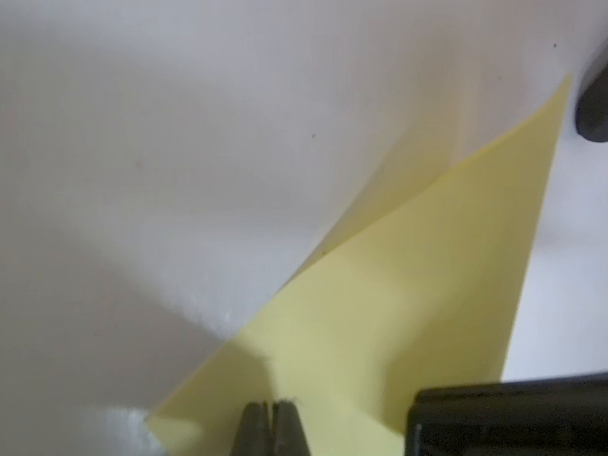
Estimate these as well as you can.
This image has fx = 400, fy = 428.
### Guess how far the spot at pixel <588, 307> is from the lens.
I'd estimate 10.0 in.

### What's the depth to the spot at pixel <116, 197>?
The depth is 2.7 in.

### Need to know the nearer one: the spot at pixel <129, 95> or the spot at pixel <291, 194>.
The spot at pixel <129, 95> is the nearer one.

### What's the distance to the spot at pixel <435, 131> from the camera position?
The spot at pixel <435, 131> sits about 4.7 in away.

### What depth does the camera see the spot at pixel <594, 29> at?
It's about 7.6 in away.

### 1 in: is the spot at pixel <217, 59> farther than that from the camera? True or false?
true

